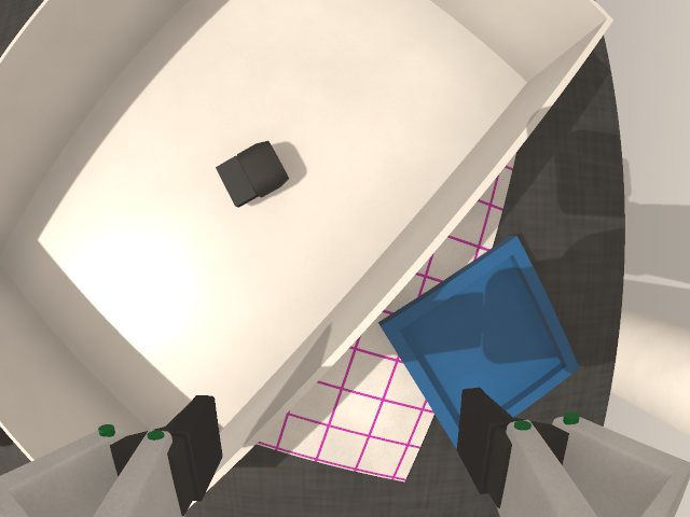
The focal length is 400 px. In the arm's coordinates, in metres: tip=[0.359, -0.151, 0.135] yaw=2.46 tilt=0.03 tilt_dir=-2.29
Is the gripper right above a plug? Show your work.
Plug: pixel (252, 173)
Where the gripper would land: (337, 351)
Error right in the image ≈ -0.038 m
Error up in the image ≈ 0.093 m
Image right, in the arm's axes = (cos(yaw), sin(yaw)) = (cos(2.46), sin(2.46)) = (-0.777, 0.630)
Image up, in the arm's axes = (-sin(yaw), cos(yaw)) = (-0.630, -0.777)
Move = error right × image right + error up × image up = -0.038 × (-0.777, 0.630) + 0.093 × (-0.630, -0.777) = (-0.029, -0.096) m
New position = tip + move = (0.359, -0.151) + (-0.029, -0.096) = (0.330, -0.247) m
Distance to move = √((-0.029)² + (-0.096)²) = 0.100 m
Lined up (within 0.02 m)? 0.100 ≥ 0.02, so no
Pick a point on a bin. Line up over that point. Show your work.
Bin: pixel (136, 225)
Where the gripper would land: (337, 351)
Error right in the image ≈ -0.111 m
Error up in the image ≈ 0.072 m
Image right, in the arm's axes = (cos(yaw), sin(yaw)) = (cos(2.46), sin(2.46)) = (-0.777, 0.630)
Image up, in the arm's axes = (-sin(yaw), cos(yaw)) = (-0.630, -0.777)
Move = error right × image right + error up × image up = -0.111 × (-0.777, 0.630) + 0.072 × (-0.630, -0.777) = (0.041, -0.126) m
New position = tip + move = (0.359, -0.151) + (0.041, -0.126) = (0.400, -0.277) m
Distance to move = √(0.041² + (-0.126)²) = 0.133 m
Lined up before moving (within 0.02 m)? 0.133 ≥ 0.02, so no
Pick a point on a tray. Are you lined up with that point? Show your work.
Tray: pixel (483, 336)
Where the gripper would land: (337, 351)
Error right in the image ≈ 0.081 m
Error up in the image ≈ 0.005 m
Image right, in the arm's axes = (cos(yaw), sin(yaw)) = (cos(2.46), sin(2.46)) = (-0.777, 0.630)
Image up, in the arm's axes = (-sin(yaw), cos(yaw)) = (-0.630, -0.777)
Move = error right × image right + error up × image up = 0.081 × (-0.777, 0.630) + 0.005 × (-0.630, -0.777) = (-0.066, 0.047) m
New position = tip + move = (0.359, -0.151) + (-0.066, 0.047) = (0.293, -0.104) m
Distance to move = √((-0.066)² + 0.047²) = 0.081 m
Lined up (within 0.02 m)? 0.081 ≥ 0.02, so no
